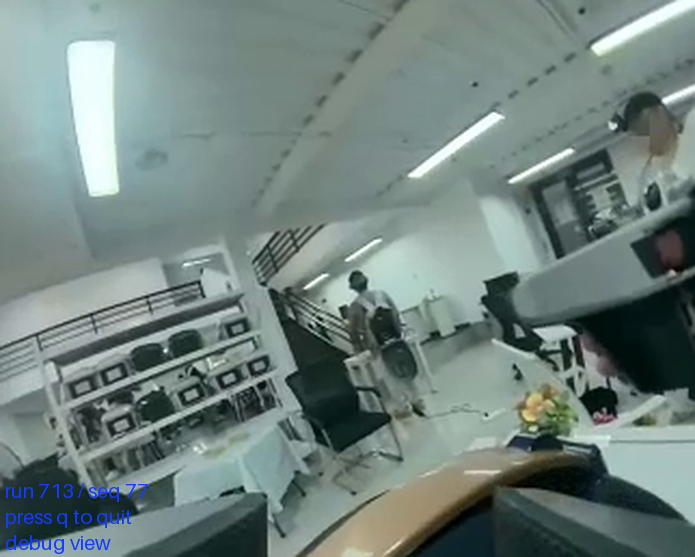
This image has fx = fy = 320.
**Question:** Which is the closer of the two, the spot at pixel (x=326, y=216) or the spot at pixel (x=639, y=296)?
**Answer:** the spot at pixel (x=639, y=296)

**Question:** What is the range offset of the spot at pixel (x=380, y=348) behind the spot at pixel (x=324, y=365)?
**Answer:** 0.60 metres

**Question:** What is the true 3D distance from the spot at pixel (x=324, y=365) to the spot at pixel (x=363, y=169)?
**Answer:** 2.45 metres

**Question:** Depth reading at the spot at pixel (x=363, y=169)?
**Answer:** 3.96 metres

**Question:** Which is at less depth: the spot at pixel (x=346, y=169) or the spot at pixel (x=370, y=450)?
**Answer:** the spot at pixel (x=370, y=450)

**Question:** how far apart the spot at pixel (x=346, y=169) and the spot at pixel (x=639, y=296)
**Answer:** 3.93 metres

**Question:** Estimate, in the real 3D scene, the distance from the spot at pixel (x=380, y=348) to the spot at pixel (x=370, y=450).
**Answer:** 1.04 metres

